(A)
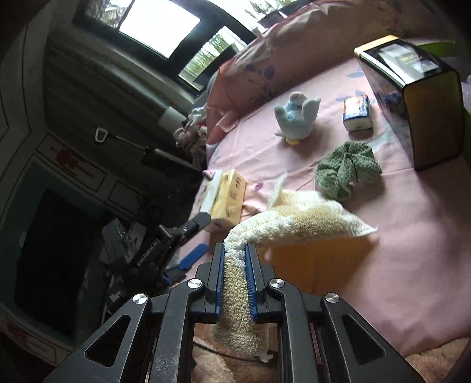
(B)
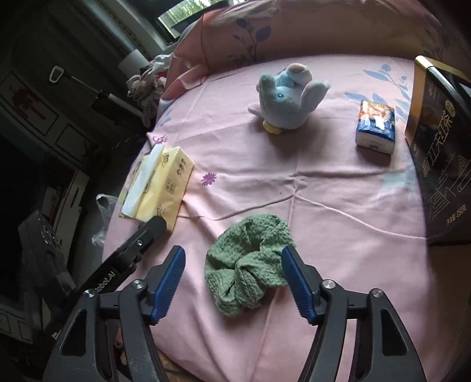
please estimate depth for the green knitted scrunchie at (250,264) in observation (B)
14.9 cm.
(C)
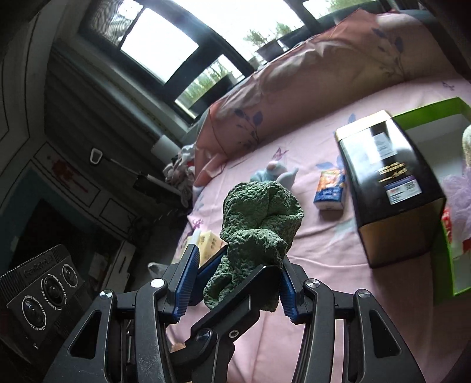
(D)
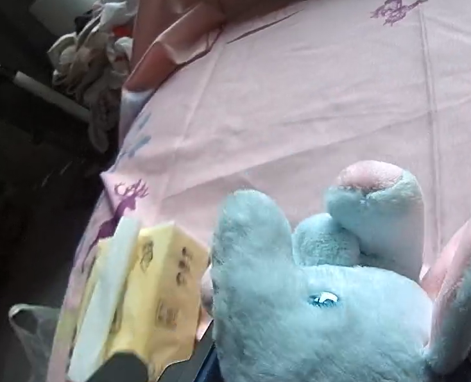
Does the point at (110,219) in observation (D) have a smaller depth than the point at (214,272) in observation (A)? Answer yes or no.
No.
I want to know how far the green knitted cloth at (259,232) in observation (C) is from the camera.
10.7 cm.
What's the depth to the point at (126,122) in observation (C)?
117.6 cm.
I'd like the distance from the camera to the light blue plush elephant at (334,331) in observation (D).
8.6 cm.
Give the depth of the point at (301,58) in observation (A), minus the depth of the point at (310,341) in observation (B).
30.2 cm.
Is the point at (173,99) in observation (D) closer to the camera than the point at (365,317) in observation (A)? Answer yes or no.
No.
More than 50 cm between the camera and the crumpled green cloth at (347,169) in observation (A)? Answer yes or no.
No.
